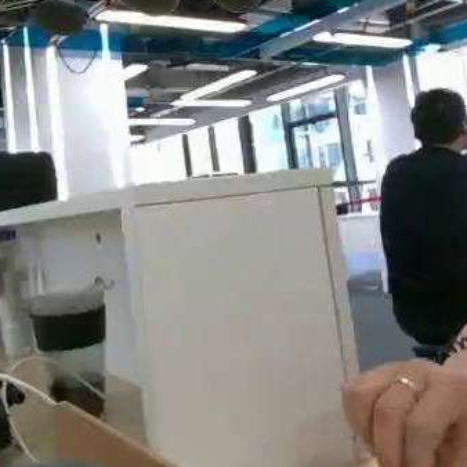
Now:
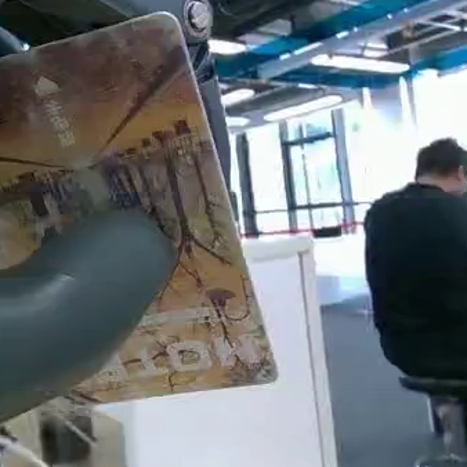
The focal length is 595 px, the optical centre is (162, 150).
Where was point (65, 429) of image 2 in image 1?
[77, 384]
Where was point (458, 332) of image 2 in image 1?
out of view
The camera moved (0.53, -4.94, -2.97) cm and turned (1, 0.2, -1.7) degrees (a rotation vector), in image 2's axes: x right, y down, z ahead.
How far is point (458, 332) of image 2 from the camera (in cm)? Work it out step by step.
Match in image 1: out of view, so can't triangulate
Estimated depth: about 173.5 cm
